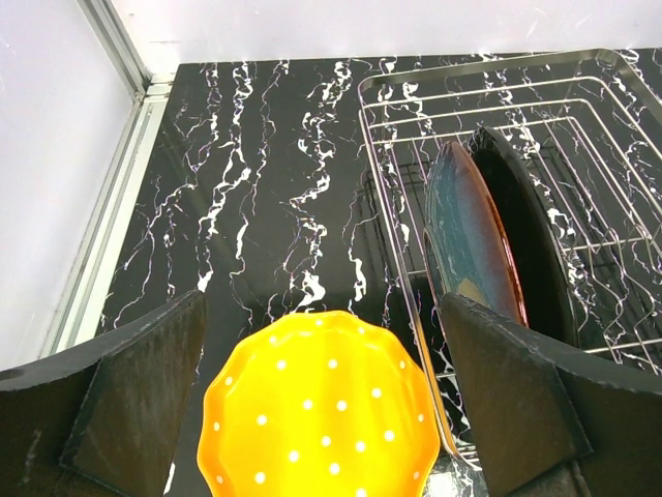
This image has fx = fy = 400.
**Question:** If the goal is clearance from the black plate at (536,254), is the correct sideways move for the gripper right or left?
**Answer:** left

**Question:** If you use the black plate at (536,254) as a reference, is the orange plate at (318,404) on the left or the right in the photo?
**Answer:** left

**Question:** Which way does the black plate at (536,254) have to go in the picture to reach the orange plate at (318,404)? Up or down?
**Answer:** down

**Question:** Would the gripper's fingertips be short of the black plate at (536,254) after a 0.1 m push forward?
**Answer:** nope

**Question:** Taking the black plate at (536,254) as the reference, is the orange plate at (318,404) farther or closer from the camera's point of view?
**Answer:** farther

